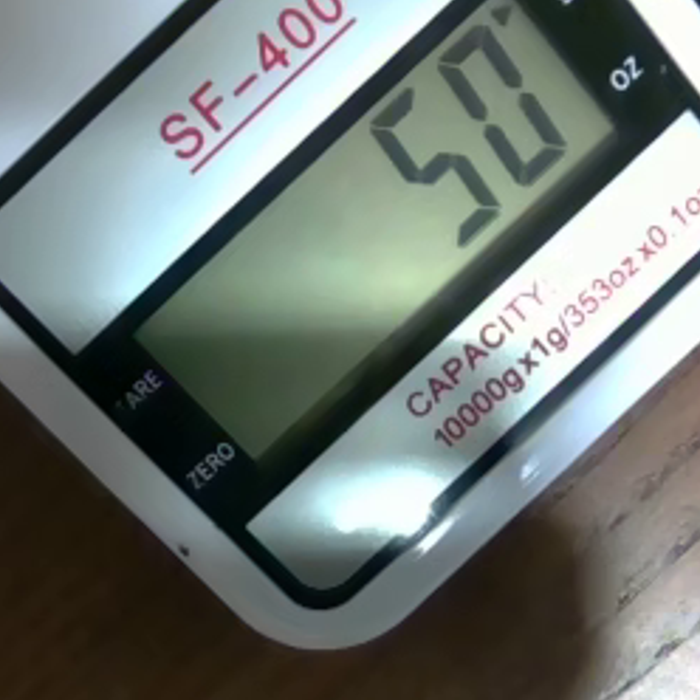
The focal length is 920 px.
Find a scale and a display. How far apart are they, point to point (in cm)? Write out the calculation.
Scale: at (331, 198), depth ≈ 9.4 cm
Display: at (368, 244), depth ≈ 9.5 cm
Gap in the image plane ≈ 0.6 cm
Depth gap = 9.5 - 9.4 = 0.1 cm
Total distance = √(gap in the image plane² + depth gap²) = √(0.6² + 0.1²) = 0.6 cm
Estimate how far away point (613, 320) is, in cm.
9.9
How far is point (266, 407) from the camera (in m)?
0.096
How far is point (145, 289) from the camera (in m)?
0.093
